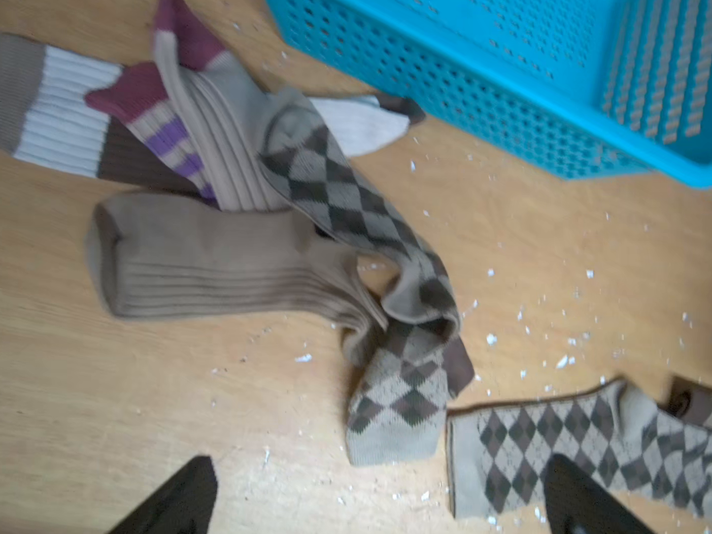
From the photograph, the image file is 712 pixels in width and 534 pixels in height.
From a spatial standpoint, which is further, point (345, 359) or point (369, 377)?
point (345, 359)

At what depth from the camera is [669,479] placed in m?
0.311

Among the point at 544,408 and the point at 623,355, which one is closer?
the point at 544,408

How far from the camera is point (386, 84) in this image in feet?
0.877

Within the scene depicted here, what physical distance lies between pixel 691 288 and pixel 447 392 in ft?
0.972

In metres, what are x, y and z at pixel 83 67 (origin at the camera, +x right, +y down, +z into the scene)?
(-0.184, -0.126, 0.239)

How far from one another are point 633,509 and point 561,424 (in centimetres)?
11.3

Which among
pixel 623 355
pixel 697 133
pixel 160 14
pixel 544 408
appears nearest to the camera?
pixel 160 14

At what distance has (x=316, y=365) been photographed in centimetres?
25.5

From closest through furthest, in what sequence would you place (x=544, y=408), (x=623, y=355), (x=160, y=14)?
(x=160, y=14), (x=544, y=408), (x=623, y=355)

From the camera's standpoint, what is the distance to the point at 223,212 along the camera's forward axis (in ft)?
0.749

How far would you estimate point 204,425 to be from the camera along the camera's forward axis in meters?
0.235

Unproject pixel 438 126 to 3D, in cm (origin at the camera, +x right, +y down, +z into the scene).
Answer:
(7.1, -11.3, 29.4)

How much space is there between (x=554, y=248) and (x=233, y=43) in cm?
31.2

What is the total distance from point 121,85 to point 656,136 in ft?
1.231

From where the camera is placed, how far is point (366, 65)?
0.828 feet

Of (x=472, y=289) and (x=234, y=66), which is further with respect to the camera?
(x=472, y=289)

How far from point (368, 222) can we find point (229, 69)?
0.447ft

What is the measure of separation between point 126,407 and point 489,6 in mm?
415

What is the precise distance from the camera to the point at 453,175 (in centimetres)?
29.3

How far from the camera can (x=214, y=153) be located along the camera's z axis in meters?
0.213

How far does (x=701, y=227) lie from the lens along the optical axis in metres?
0.351

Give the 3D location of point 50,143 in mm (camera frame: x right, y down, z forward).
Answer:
(-199, -75, 230)
